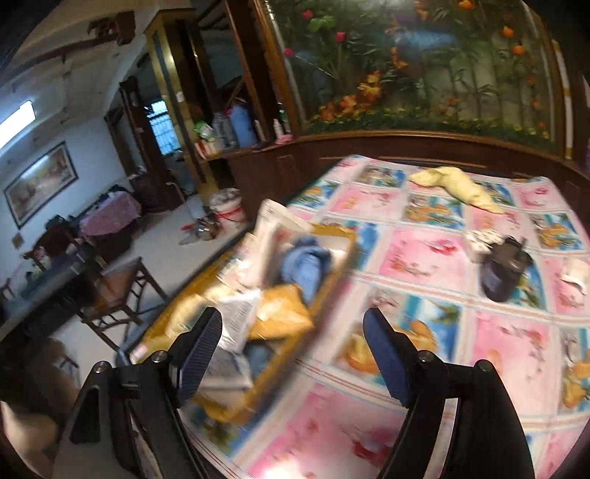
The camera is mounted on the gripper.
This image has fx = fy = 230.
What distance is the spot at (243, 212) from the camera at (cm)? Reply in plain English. Looking through the camera, the spot at (243, 212) is about 202.1 centimetres away.
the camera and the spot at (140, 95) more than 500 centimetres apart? No.
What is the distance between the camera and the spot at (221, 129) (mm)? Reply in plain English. The spot at (221, 129) is at a depth of 1595 millimetres.
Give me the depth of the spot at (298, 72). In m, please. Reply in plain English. The range from the camera to the spot at (298, 72) is 1.173 metres.
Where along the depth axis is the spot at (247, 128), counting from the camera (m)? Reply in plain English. The range from the camera to the spot at (247, 128) is 1.549 metres.
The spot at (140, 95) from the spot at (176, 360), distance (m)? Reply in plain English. The distance from the spot at (140, 95) to the spot at (176, 360) is 4.190 metres.
